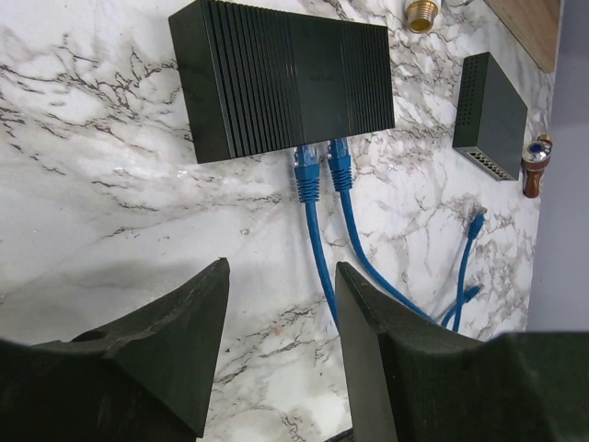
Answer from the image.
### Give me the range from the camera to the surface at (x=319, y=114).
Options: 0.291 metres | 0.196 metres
0.196 metres

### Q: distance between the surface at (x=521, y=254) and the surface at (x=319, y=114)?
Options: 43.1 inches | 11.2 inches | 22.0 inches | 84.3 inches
22.0 inches

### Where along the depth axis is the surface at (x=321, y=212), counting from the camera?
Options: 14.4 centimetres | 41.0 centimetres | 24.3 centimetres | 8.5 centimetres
24.3 centimetres

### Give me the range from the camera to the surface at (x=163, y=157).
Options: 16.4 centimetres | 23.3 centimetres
16.4 centimetres

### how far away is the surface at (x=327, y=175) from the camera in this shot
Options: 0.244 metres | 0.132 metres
0.244 metres

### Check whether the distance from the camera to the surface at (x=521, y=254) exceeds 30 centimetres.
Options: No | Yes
Yes

